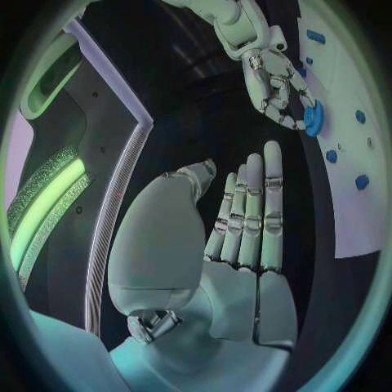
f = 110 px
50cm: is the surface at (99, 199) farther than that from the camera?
Yes

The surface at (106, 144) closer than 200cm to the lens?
Yes

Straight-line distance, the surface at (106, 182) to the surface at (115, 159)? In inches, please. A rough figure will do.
11in

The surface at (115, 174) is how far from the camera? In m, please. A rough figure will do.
1.28m

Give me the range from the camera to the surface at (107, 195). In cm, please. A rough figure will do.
119cm

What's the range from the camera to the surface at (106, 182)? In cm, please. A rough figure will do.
119cm

